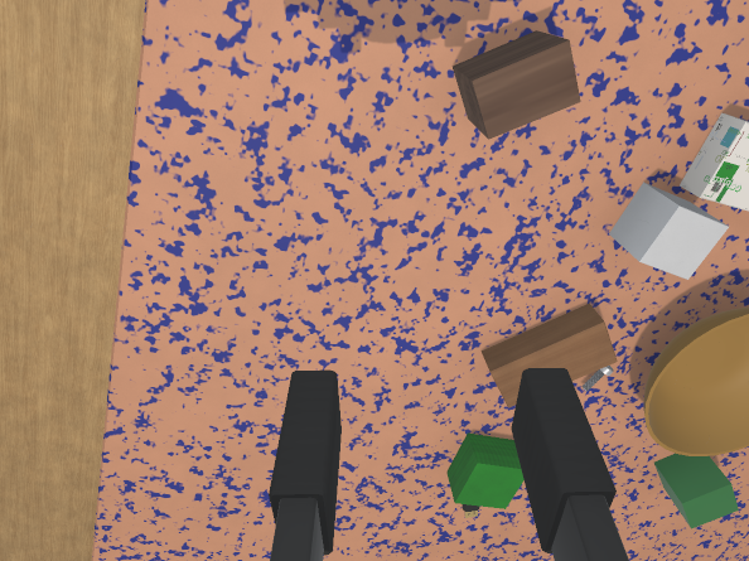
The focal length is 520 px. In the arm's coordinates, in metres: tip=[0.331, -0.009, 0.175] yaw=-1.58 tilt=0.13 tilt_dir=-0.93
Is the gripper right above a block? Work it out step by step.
Block: pixel (517, 82)
Spot straight below the gripper: (359, 136)
Offset right in the image ≈ 0.078 m
Offset up in the image ≈ 0.037 m
Image right, in the arm's axes = (cos(yaw), sin(yaw)) = (cos(-1.58), sin(-1.58)) = (-0.009, -1.000)
Image up, in the arm's axes = (-sin(yaw), cos(yaw)) = (1.000, -0.009)
Move = offset right × image right + offset up × image up = 0.078 × (-0.009, -1.000) + 0.037 × (1.000, -0.009) = (0.036, -0.078) m
New position = tip + move = (0.331, -0.009) + (0.036, -0.078) = (0.367, -0.087) m
Distance to move = √(0.036² + (-0.078)²) = 0.086 m
Lined up (within 0.02 m)? 0.086 ≥ 0.02, so no
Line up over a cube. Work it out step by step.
Cube: pixel (667, 231)
Spot straight below the gripper: (359, 136)
Offset right in the image ≈ 0.186 m
Offset up in the image ≈ -0.055 m
Image right, in the arm's axes = (cos(yaw), sin(yaw)) = (cos(-1.58), sin(-1.58)) = (-0.009, -1.000)
Image up, in the arm's axes = (-sin(yaw), cos(yaw)) = (1.000, -0.009)
Move = offset right × image right + offset up × image up = 0.186 × (-0.009, -1.000) + (-0.055) × (1.000, -0.009) = (-0.057, -0.186) m
New position = tip + move = (0.331, -0.009) + (-0.057, -0.186) = (0.274, -0.195) m
Distance to move = √((-0.057)² + (-0.186)²) = 0.195 m
Already lined up (within 0.02 m)? 0.195 ≥ 0.02, so no
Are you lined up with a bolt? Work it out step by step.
Bolt: pixel (598, 377)
Spot straight below the gripper: (359, 136)
Offset right in the image ≈ 0.186 m
Offset up in the image ≈ -0.202 m
Image right, in the arm's axes = (cos(yaw), sin(yaw)) = (cos(-1.58), sin(-1.58)) = (-0.009, -1.000)
Image up, in the arm's axes = (-sin(yaw), cos(yaw)) = (1.000, -0.009)
Move = offset right × image right + offset up × image up = 0.186 × (-0.009, -1.000) + (-0.202) × (1.000, -0.009) = (-0.204, -0.184) m
New position = tip + move = (0.331, -0.009) + (-0.204, -0.184) = (0.127, -0.193) m
Distance to move = √((-0.204)² + (-0.184)²) = 0.275 m
Lined up (within 0.02 m)? 0.275 ≥ 0.02, so no
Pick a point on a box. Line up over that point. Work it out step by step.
Box: pixel (742, 168)
Spot straight below the gripper: (359, 136)
Offset right in the image ≈ 0.236 m
Offset up in the image ≈ -0.024 m
Image right, in the arm's axes = (cos(yaw), sin(yaw)) = (cos(-1.58), sin(-1.58)) = (-0.009, -1.000)
Image up, in the arm's axes = (-sin(yaw), cos(yaw)) = (1.000, -0.009)
Move = offset right × image right + offset up × image up = 0.236 × (-0.009, -1.000) + (-0.024) × (1.000, -0.009) = (-0.026, -0.236) m
New position = tip + move = (0.331, -0.009) + (-0.026, -0.236) = (0.305, -0.245) m
Distance to move = √((-0.026)² + (-0.236)²) = 0.237 m
Already lined up (within 0.02 m)? 0.237 ≥ 0.02, so no
